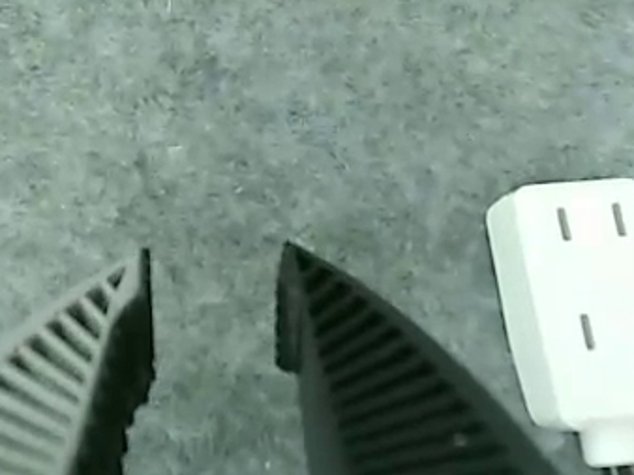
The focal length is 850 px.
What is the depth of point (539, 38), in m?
0.22
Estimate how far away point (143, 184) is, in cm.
19.6
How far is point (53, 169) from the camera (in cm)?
19.6
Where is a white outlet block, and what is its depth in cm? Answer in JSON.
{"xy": [584, 305], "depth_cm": 17.0}
